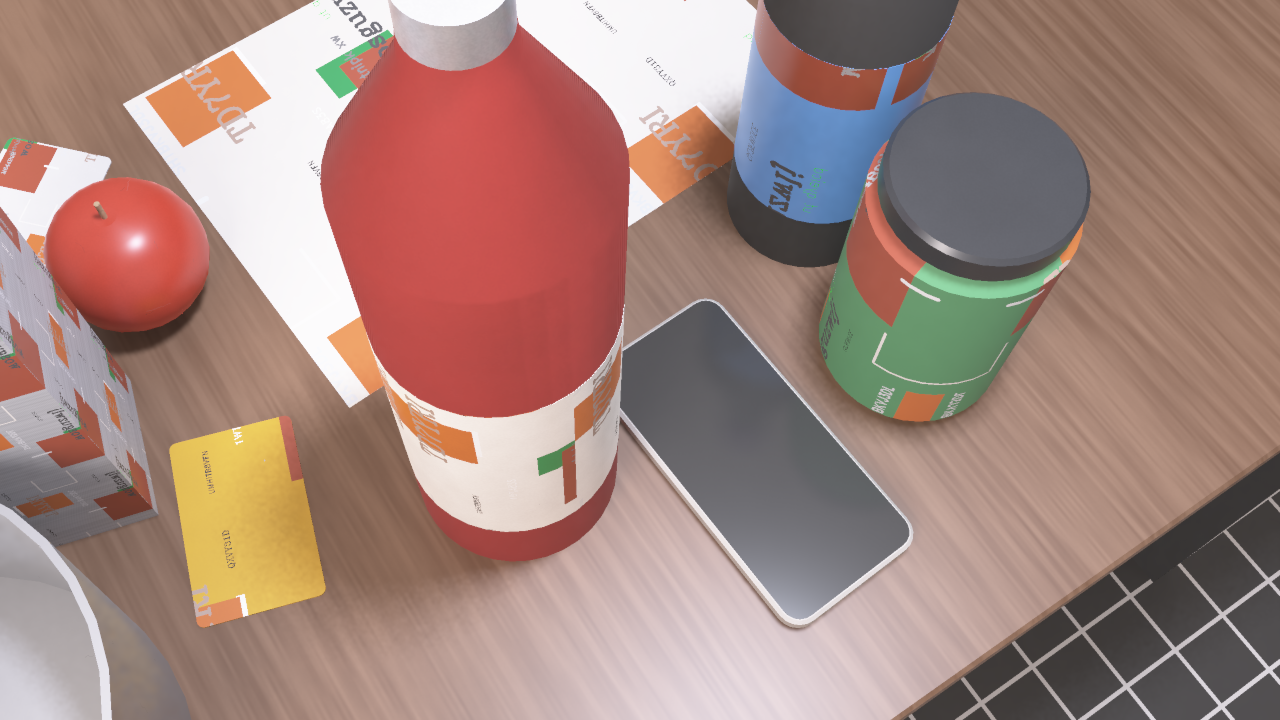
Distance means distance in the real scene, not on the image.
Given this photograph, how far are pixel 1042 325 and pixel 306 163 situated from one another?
366 mm

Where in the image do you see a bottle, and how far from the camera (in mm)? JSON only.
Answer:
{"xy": [488, 270], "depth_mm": 350}

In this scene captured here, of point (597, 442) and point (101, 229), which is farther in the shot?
point (101, 229)

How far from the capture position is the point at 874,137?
54.1 centimetres

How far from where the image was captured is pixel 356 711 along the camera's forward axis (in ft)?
1.755

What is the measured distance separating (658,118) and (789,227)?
4.21 inches

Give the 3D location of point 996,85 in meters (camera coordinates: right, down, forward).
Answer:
(0.186, -0.143, 0.685)

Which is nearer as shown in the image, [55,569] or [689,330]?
[55,569]

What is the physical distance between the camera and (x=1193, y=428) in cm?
60.2

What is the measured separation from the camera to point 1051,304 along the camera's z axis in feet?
2.063

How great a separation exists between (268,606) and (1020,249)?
336 millimetres

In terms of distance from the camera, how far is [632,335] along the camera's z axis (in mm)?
614

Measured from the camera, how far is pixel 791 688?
54.5 centimetres

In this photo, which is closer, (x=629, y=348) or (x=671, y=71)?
(x=629, y=348)

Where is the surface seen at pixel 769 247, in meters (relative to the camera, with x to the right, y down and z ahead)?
(0.062, -0.054, 0.627)

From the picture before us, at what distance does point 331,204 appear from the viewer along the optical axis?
1.192 ft

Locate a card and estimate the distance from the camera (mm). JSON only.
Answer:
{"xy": [245, 521], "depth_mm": 568}

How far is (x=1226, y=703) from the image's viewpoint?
3.790 ft

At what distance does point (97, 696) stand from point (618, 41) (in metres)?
0.400
